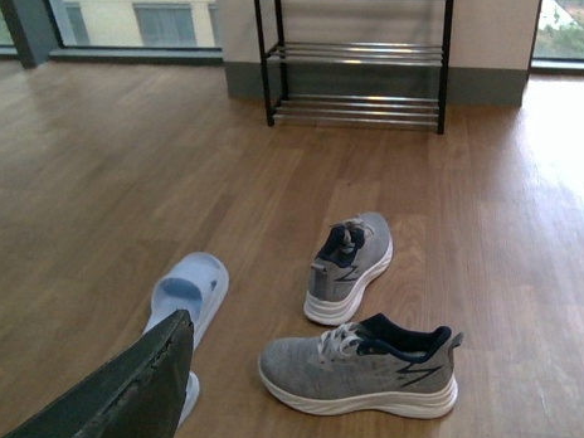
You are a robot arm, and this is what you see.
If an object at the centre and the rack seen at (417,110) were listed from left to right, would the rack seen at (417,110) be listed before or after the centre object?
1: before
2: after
2
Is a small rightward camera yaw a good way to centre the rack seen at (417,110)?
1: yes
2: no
1
